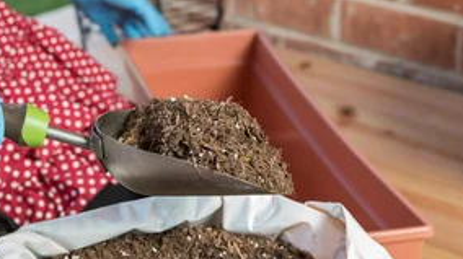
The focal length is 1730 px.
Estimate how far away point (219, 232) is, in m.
1.460
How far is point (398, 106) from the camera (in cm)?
209.4
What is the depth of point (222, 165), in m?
1.396
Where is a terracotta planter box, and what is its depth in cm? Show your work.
Location: (284, 126)
Opposite edges: (163, 38), (424, 240)
Apparent size = √((424 − 163)² + (240 − 38)²) = 330 px
Real size ≈ 35.1 cm
Distance from the camera = focal length × real size / apparent size = 1730 × 35.1 / 330 = 184.0 cm
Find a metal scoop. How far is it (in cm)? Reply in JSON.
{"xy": [36, 134], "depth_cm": 142.9}
